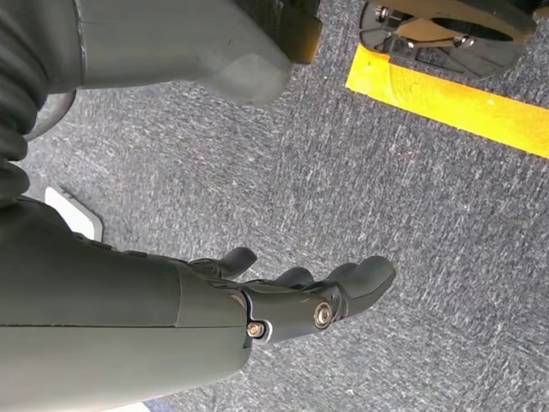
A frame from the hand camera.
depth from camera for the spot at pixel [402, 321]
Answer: Roughly 43.1 cm
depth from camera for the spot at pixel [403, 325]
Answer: Roughly 43.1 cm
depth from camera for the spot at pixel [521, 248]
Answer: Roughly 35.6 cm
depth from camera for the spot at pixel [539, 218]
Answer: Roughly 34.5 cm
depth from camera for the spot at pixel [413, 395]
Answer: Roughly 43.5 cm
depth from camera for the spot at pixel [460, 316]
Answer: Roughly 39.5 cm
